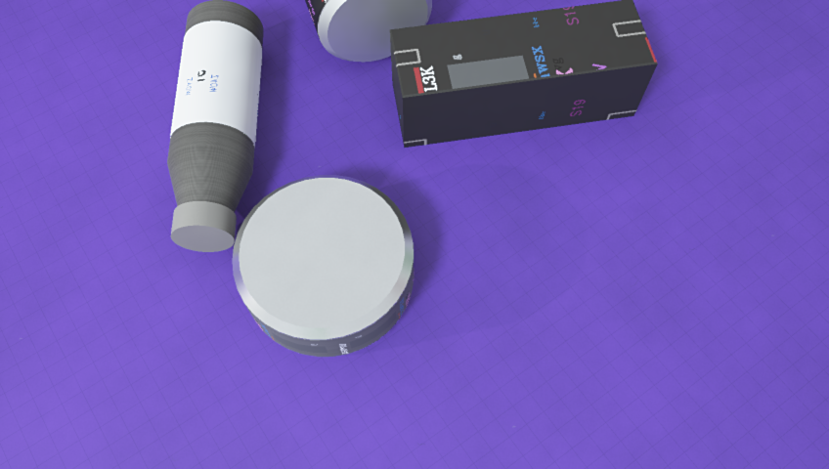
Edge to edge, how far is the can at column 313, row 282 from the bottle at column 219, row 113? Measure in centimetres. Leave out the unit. 0.5
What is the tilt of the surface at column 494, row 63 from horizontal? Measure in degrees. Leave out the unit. 0
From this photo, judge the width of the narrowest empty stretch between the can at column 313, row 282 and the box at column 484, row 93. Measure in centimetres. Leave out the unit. 4.3
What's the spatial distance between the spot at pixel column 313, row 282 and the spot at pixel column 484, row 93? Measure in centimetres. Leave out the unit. 13.0
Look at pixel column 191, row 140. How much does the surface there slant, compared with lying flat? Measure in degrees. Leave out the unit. 13
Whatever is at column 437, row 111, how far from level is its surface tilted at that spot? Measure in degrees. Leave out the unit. 90
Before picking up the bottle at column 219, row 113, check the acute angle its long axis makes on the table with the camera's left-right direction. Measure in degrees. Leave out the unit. 88
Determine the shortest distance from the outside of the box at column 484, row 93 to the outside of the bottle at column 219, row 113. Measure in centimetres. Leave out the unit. 7.3
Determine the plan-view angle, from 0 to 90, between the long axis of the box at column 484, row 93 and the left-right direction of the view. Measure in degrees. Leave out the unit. 9
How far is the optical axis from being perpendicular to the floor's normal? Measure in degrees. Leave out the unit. 64
